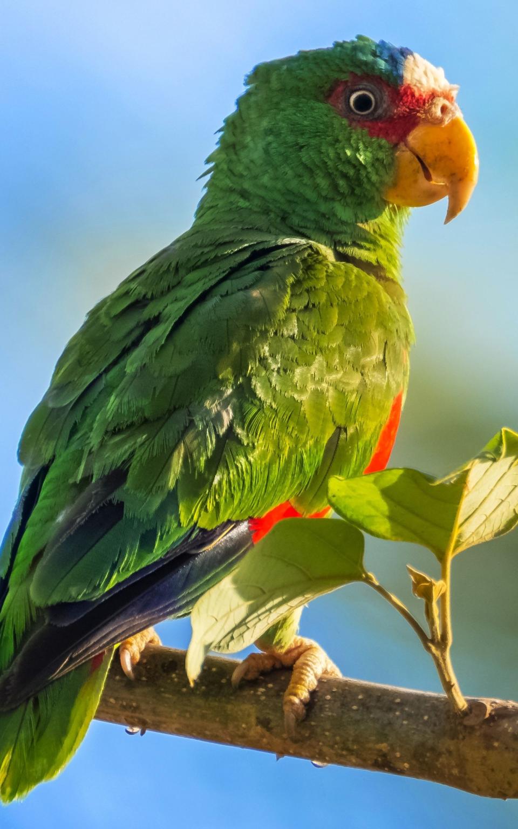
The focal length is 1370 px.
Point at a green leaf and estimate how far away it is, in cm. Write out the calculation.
Pixel: (274, 584)
Opposite edges: (186, 657), (354, 528)
Span in the image = √((354 − 186)² + (657 − 528)²) = 212 px
Real span ≈ 4.9 cm
Distance = focal length × real span ÷ span in the image = 1370 × 4.9 ÷ 212 = 31.7 cm
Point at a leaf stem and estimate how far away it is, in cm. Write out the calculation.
Pixel: (447, 643)
Opposite edges: (447, 550), (458, 713)
Span in the image = √((458 − 447)² + (713 − 550)²) = 163 px
Real span ≈ 3.8 cm
Distance = focal length × real span ÷ span in the image = 1370 × 3.8 ÷ 163 = 31.9 cm
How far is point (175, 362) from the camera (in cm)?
42.1
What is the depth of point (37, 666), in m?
0.368
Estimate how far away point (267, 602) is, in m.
0.318
